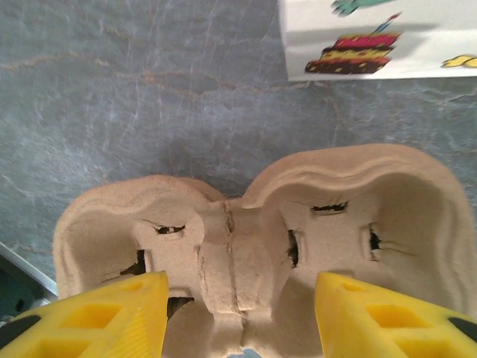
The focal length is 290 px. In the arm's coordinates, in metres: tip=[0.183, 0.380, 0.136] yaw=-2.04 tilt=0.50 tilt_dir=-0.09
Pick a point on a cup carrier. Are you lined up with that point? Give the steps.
Cup carrier: at (223, 238)
Going straight down, the gripper lands at: (260, 254)
Error right in the picture ≈ -0.018 m
Error up in the picture ≈ 0.007 m
Picture right, in the arm's axes = (cos(yaw), sin(yaw)) = (cos(-2.04), sin(-2.04)) = (-0.452, -0.892)
Picture up, in the arm's axes = (-sin(yaw), cos(yaw)) = (0.892, -0.452)
Move = error right · picture right + error up · picture up = -0.018 · (-0.452, -0.892) + 0.007 · (0.892, -0.452) = (0.014, 0.013) m
Goal = tip + move = (0.183, 0.380) + (0.014, 0.013) = (0.197, 0.393) m
Distance to move = √(0.014² + 0.013²) = 0.019 m
Lined up (within 0.02 m)? 0.019 < 0.02, so yes
